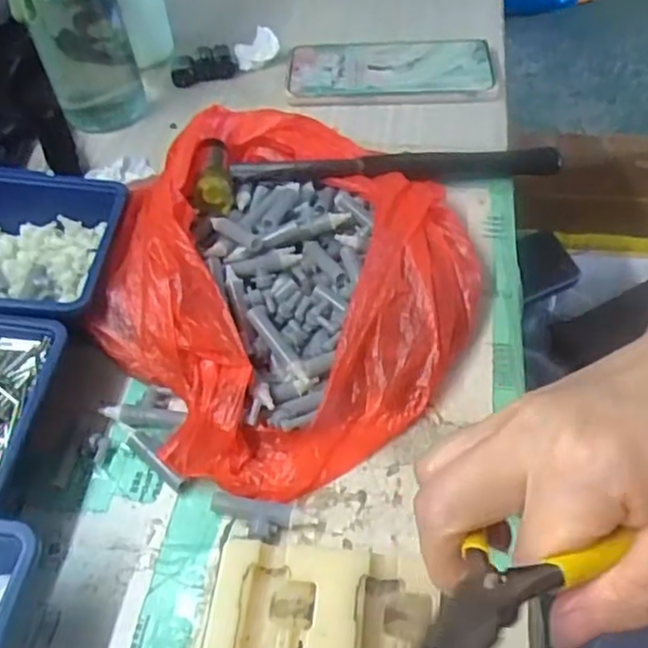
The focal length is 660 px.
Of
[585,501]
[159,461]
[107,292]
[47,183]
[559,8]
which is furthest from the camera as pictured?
[559,8]

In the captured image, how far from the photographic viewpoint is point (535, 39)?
70.17 inches

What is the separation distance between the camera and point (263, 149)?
449 mm

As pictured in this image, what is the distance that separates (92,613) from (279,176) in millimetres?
271

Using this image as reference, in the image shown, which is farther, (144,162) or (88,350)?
(144,162)

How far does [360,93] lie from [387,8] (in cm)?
15.6

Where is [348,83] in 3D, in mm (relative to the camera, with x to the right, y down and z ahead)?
(19, -186, 511)

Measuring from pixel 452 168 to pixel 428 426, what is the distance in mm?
185

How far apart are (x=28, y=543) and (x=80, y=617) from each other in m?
0.047

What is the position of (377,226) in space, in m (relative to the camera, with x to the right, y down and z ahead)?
(0.030, -0.054, 0.365)

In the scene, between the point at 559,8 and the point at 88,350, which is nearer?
the point at 88,350

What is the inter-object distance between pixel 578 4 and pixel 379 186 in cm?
185.9

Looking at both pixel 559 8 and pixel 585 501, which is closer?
pixel 585 501

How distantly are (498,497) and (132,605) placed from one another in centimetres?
17.3

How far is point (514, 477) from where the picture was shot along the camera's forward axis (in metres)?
0.193

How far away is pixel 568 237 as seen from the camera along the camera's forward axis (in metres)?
0.781

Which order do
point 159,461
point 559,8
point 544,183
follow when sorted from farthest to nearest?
1. point 559,8
2. point 544,183
3. point 159,461

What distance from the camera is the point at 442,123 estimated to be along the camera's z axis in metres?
0.523

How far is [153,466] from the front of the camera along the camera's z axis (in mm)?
318

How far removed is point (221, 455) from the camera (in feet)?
1.049

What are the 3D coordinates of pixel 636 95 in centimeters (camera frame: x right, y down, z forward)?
(79.5, -58.2, 168.9)

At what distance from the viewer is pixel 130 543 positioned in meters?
0.299

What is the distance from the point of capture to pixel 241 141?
0.451 m
